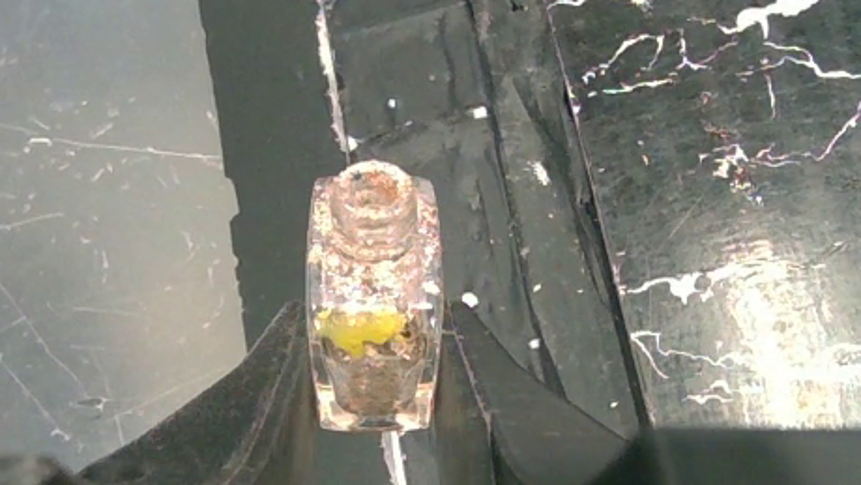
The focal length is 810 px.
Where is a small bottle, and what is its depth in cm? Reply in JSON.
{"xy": [375, 296], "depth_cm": 12.2}
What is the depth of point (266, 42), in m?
0.36
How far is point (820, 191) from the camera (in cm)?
29.8
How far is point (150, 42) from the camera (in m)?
0.38
